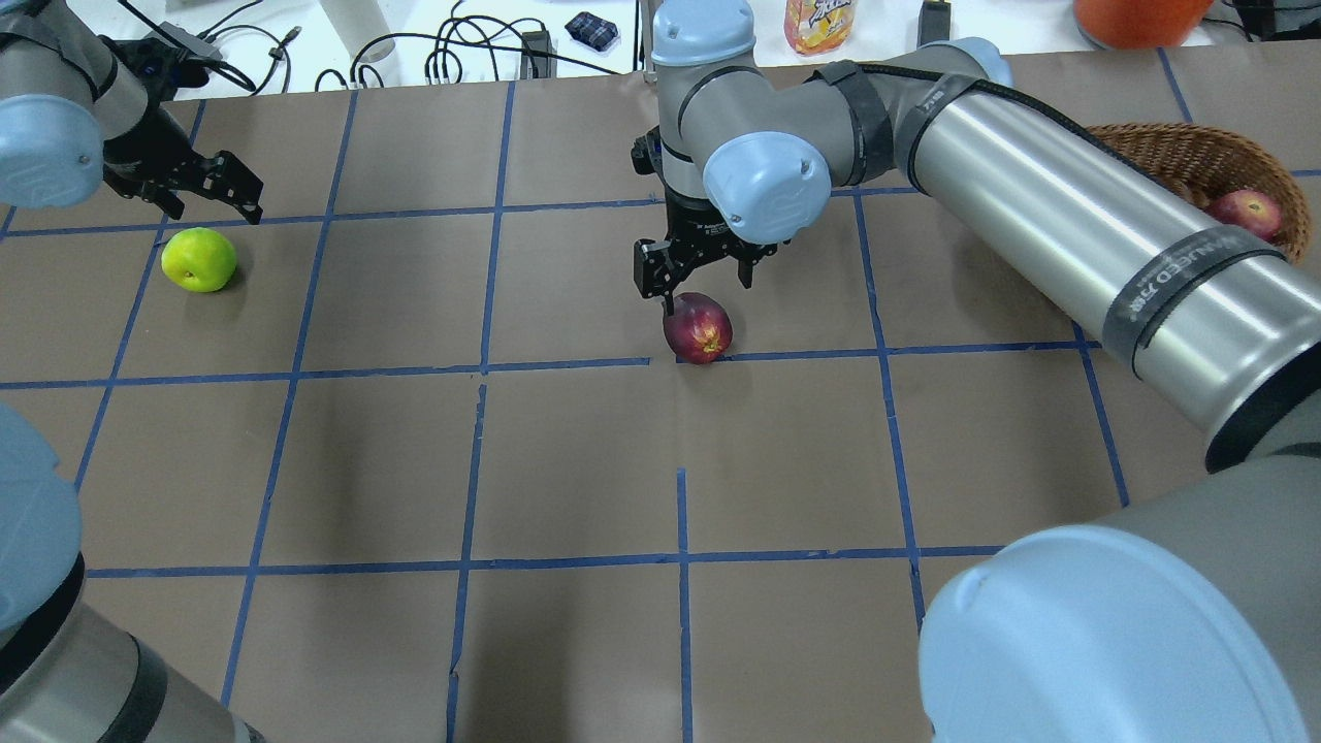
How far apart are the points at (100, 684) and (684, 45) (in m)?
0.493
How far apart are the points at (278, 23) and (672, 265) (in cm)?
103.7
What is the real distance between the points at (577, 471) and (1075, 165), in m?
0.597
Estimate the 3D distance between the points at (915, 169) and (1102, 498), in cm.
52.1
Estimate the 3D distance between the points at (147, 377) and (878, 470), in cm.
90.9
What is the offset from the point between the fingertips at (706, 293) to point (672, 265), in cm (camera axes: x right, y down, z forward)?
-3.8, -2.1, -6.2
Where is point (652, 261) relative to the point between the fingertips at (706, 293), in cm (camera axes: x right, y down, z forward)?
-5.7, -2.1, -9.4
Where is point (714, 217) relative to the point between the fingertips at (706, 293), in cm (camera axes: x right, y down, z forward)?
-0.1, -5.3, -14.5
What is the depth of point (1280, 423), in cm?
27.1
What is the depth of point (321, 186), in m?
1.031
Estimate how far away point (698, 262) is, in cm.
71.2
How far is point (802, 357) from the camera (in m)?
0.874
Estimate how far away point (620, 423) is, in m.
0.857
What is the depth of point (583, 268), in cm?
94.7
